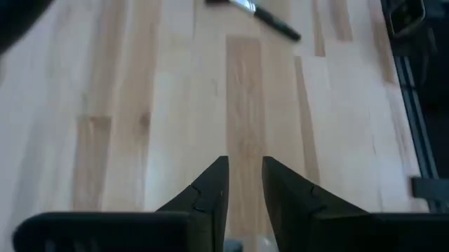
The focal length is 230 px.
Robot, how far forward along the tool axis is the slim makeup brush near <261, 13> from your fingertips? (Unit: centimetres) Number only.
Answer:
24.5
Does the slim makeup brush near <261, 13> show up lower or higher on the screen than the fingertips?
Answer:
higher
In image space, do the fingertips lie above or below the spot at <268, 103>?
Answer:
below
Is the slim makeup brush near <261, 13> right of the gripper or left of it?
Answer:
right
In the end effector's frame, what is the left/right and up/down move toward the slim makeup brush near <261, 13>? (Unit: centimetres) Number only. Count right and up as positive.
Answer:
[3.7, 9.7]
